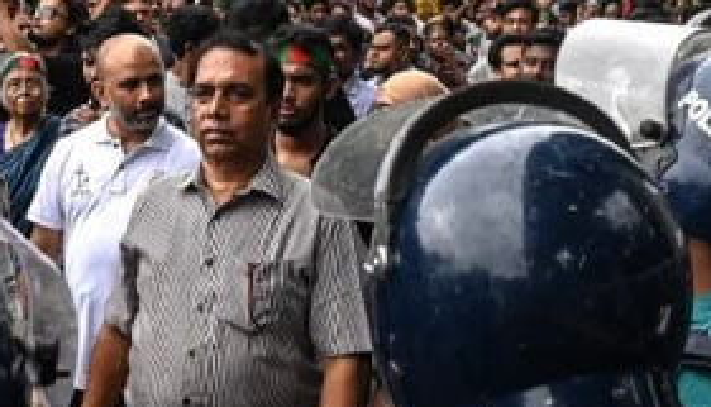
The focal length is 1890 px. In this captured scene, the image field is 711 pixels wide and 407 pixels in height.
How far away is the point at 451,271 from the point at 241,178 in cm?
251

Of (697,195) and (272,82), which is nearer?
(697,195)

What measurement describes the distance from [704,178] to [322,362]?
5.52 feet

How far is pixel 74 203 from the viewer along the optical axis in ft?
20.1

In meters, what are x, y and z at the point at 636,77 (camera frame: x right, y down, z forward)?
(0.47, -0.21, 3.16)

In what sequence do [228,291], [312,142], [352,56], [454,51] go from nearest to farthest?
1. [228,291]
2. [312,142]
3. [352,56]
4. [454,51]

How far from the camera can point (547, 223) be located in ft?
6.68

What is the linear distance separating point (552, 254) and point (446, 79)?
9.88 metres

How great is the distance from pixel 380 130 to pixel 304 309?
158 centimetres

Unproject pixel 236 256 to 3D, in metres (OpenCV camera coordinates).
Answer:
(-0.28, 0.12, 4.39)

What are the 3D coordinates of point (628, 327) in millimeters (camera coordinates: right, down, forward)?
(299, 136, 2078)

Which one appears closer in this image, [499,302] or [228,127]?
[499,302]

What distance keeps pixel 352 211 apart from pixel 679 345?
70 centimetres

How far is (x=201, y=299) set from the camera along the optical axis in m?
4.38

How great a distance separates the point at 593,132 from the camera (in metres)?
2.26

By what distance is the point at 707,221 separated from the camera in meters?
2.83

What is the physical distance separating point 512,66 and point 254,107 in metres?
4.11

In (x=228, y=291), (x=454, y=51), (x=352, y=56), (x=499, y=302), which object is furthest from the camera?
(x=454, y=51)

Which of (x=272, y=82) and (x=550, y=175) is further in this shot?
(x=272, y=82)

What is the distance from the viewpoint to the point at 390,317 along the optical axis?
82.7 inches

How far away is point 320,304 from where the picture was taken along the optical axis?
4366 mm

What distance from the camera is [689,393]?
2617 mm
